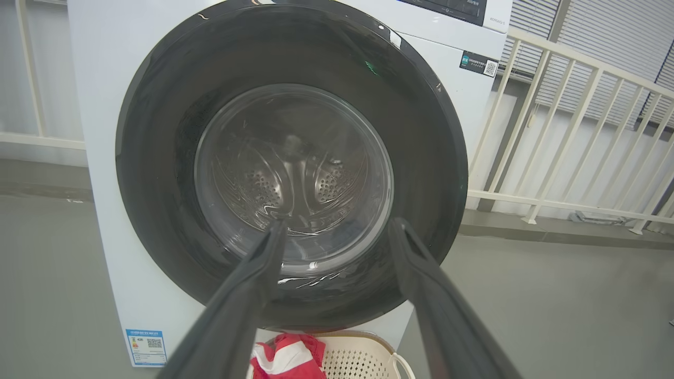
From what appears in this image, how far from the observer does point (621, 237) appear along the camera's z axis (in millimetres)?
1810

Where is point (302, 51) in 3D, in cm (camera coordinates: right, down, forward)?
(-4.6, -20.0, 33.1)

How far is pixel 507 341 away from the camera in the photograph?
32.58 inches

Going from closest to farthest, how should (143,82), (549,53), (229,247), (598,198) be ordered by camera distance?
(143,82) → (229,247) → (549,53) → (598,198)

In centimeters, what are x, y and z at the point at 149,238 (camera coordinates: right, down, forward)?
(-29.2, 5.2, 39.1)

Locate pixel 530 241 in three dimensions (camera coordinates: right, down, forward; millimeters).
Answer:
(1262, 244, 1654)

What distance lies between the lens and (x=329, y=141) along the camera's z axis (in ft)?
1.42

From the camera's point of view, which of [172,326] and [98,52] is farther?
[172,326]

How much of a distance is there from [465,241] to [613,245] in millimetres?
1302

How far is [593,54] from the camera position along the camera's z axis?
57.47 inches

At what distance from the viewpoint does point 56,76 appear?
3.374 ft

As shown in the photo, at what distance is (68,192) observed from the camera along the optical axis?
3.534 ft

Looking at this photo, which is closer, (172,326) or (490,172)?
(172,326)

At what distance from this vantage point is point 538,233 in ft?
5.46

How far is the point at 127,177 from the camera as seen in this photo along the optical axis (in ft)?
1.17

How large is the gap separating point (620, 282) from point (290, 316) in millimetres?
1857

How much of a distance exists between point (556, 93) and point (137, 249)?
2142 mm

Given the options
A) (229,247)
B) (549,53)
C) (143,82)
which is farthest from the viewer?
(549,53)

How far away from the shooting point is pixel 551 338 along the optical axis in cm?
87.1

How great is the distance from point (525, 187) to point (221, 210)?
79.56 inches

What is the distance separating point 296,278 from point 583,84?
6.951ft

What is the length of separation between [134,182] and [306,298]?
0.34 meters

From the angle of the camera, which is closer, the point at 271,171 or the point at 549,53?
the point at 271,171
